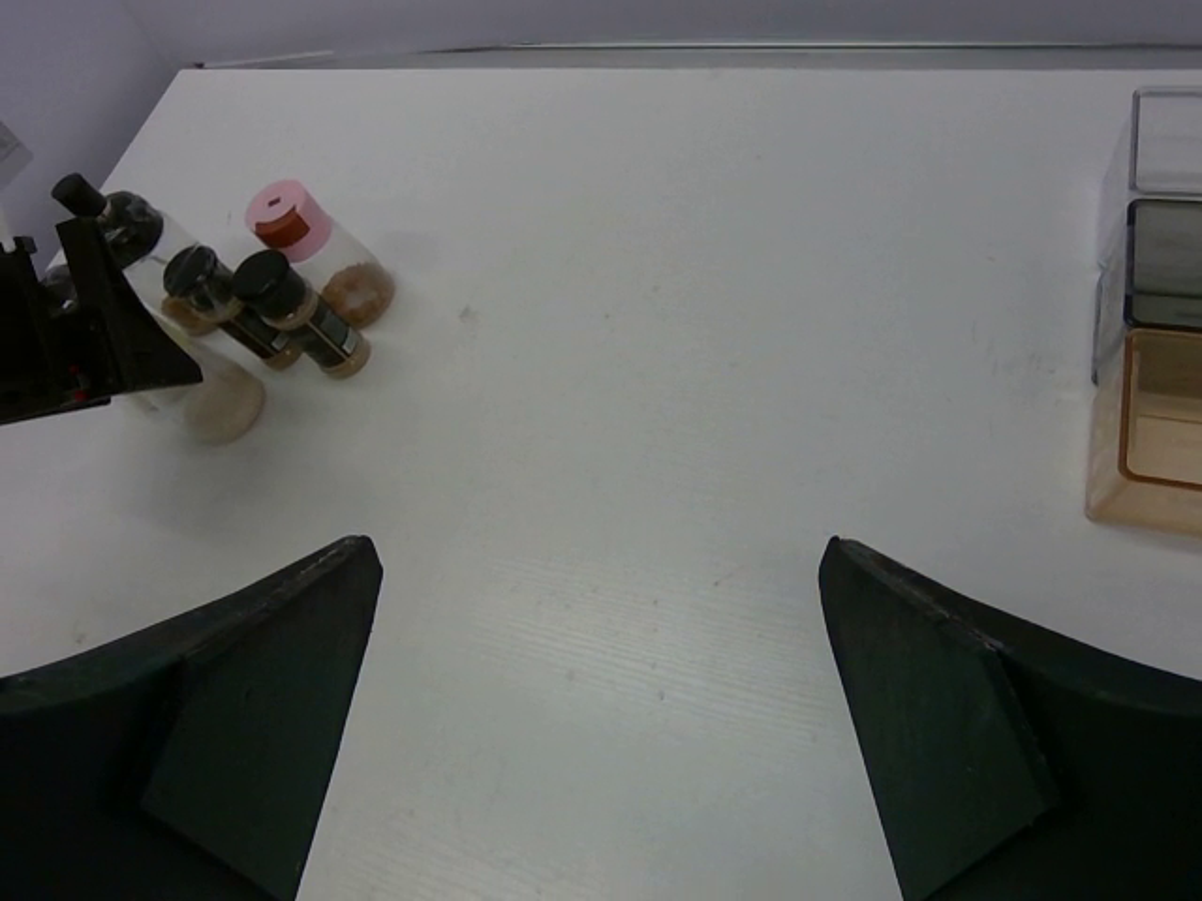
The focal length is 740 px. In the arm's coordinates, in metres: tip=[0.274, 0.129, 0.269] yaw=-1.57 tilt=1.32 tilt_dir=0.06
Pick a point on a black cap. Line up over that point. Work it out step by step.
Black cap: pixel (269, 286)
Spot straight below the gripper: (734, 711)
Offset right in the picture ≈ -0.257 m
Offset up in the picture ≈ 0.249 m
Picture right, in the arm's axes = (cos(yaw), sin(yaw)) = (cos(-1.57), sin(-1.57)) = (0.001, -1.000)
Picture up, in the arm's axes = (-sin(yaw), cos(yaw)) = (1.000, 0.001)
Move = offset right × picture right + offset up × picture up = -0.257 × (0.001, -1.000) + 0.249 × (1.000, 0.001) = (0.249, 0.257) m
New position = tip + move = (0.274, 0.129) + (0.249, 0.257) = (0.523, 0.386) m
Distance to move = √(0.249² + 0.257²) = 0.358 m
Lined up to begin with (within 0.02 m)? 0.358 ≥ 0.02, so no
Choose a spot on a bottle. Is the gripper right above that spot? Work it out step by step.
Bottle: pixel (286, 216)
Spot straight below the gripper: (734, 711)
Offset right in the picture ≈ -0.254 m
Offset up in the picture ≈ 0.303 m
Picture right, in the arm's axes = (cos(yaw), sin(yaw)) = (cos(-1.57), sin(-1.57)) = (0.001, -1.000)
Picture up, in the arm's axes = (-sin(yaw), cos(yaw)) = (1.000, 0.001)
Move = offset right × picture right + offset up × picture up = -0.254 × (0.001, -1.000) + 0.303 × (1.000, 0.001) = (0.303, 0.254) m
New position = tip + move = (0.274, 0.129) + (0.303, 0.254) = (0.577, 0.383) m
Distance to move = √(0.303² + 0.254²) = 0.395 m
Lined up (within 0.02 m)? 0.395 ≥ 0.02, so no
